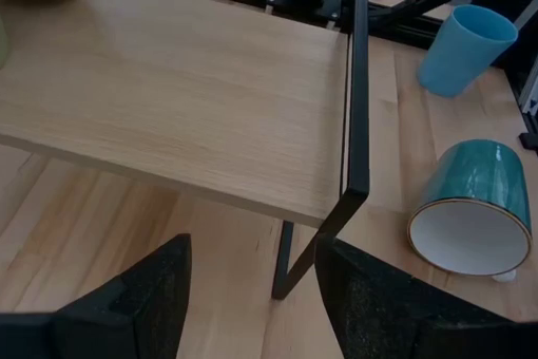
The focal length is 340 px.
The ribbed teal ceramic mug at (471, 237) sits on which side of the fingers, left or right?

It's right for the ribbed teal ceramic mug at (471, 237).

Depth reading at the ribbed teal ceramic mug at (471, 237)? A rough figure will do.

32 cm from the camera.

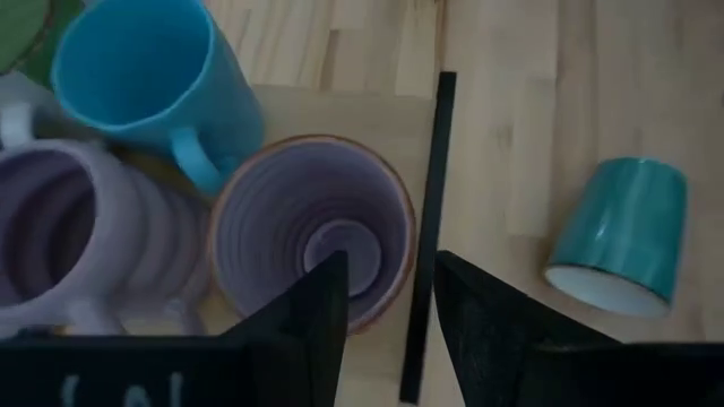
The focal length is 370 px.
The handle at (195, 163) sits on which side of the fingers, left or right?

It's left for the handle at (195, 163).

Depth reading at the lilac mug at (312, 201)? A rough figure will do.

19 cm from the camera.

